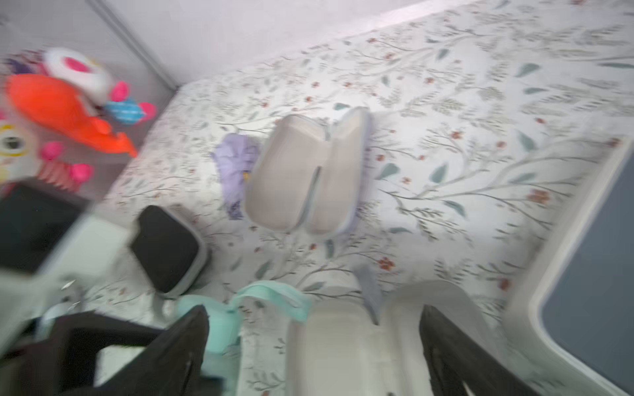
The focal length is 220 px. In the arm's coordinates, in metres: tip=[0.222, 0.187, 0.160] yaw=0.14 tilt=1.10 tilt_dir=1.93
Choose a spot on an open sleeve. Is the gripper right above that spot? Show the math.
Open sleeve: pixel (353, 342)
Where the gripper would land: (376, 340)
Error right in the image ≈ -0.022 m
Error up in the image ≈ -0.002 m
Image right, in the arm's axes = (cos(yaw), sin(yaw)) = (cos(0.14), sin(0.14)) = (0.990, 0.140)
Image up, in the arm's axes = (-sin(yaw), cos(yaw)) = (-0.140, 0.990)
Move = error right × image right + error up × image up = -0.022 × (0.990, 0.140) + (-0.002) × (-0.140, 0.990) = (-0.021, -0.005) m
Goal = tip + move = (0.222, 0.187) + (-0.021, -0.005) = (0.201, 0.182) m
Distance to move = √((-0.021)² + (-0.005)²) = 0.022 m
Lined up (within 0.02 m)? 0.022 ≥ 0.02, so no
